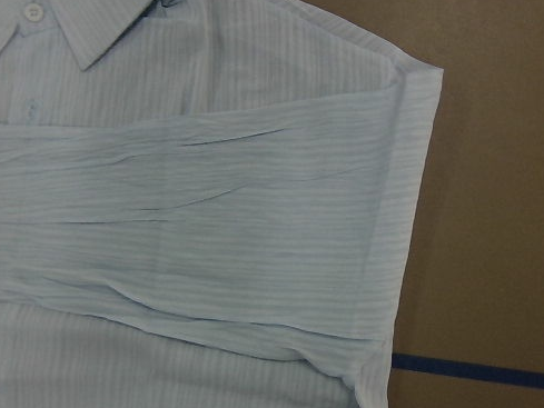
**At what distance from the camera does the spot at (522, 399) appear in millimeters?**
I'd say 316 mm.

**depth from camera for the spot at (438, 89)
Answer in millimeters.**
I'd say 322 mm.

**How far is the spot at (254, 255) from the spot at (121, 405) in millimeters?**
I'd say 127 mm.

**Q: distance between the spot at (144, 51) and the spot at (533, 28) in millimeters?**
The distance is about 259 mm.

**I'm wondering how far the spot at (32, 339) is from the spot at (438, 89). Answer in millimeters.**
Approximately 304 mm.

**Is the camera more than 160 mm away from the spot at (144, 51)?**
yes

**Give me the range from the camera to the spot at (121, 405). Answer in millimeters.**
About 325 mm from the camera.

